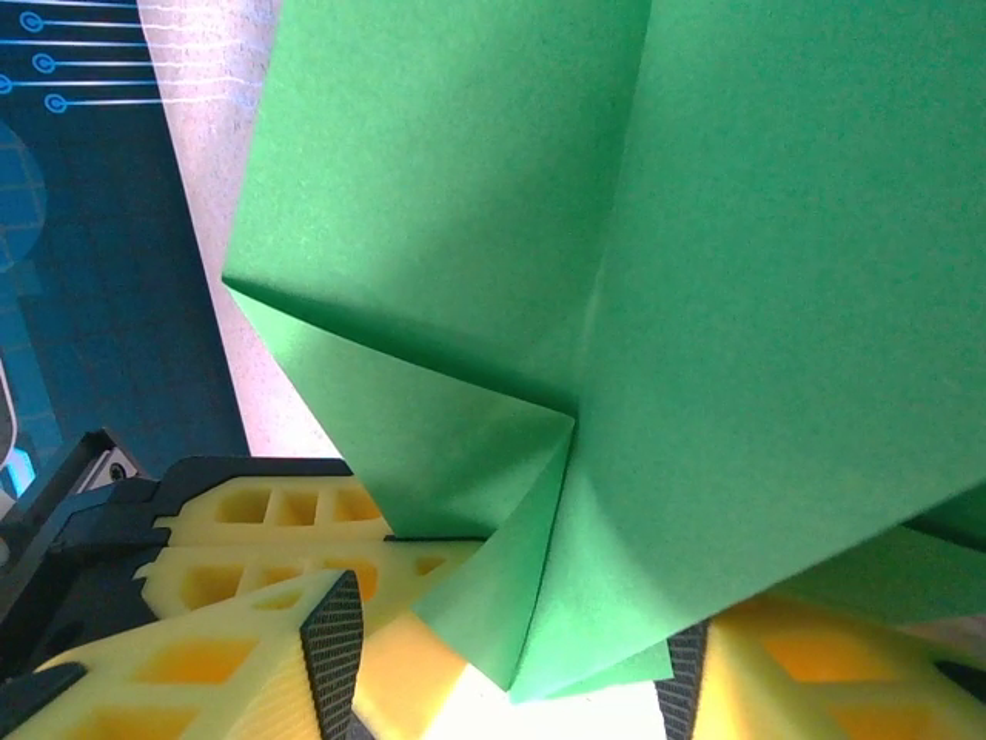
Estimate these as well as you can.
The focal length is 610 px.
lateral and vertical TCP move to the green paper seen at (462,232): left: 0.2 inches, then up: 2.1 inches
jaw tips to the green paper seen at (462,232) forward along the tool axis: 0.5 inches
